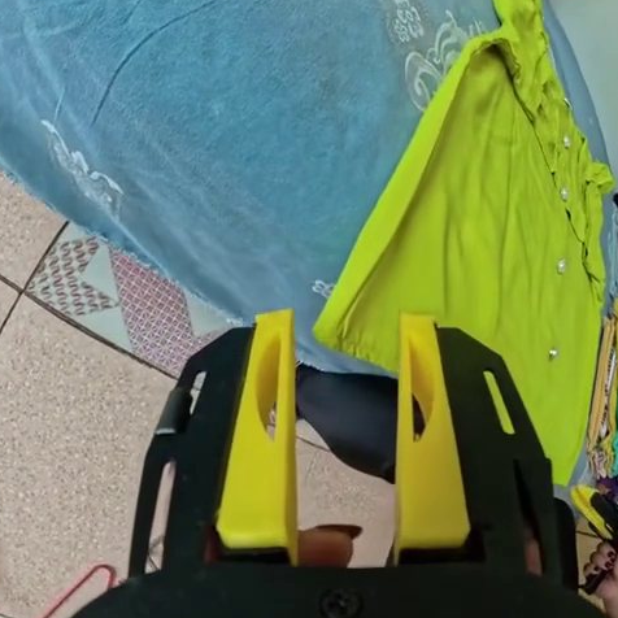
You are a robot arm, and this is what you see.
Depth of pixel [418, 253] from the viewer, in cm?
About 27.0 cm
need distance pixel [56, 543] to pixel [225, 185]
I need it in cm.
About 86.8 cm
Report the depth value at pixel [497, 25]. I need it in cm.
About 42.2 cm
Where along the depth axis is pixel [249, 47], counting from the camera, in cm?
About 17.5 cm
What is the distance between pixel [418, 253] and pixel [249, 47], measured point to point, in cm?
About 18.4 cm
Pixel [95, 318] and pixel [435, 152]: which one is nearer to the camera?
Pixel [435, 152]
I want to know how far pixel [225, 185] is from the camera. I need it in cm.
About 21.8 cm
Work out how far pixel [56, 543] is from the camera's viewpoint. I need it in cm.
About 59.9 cm
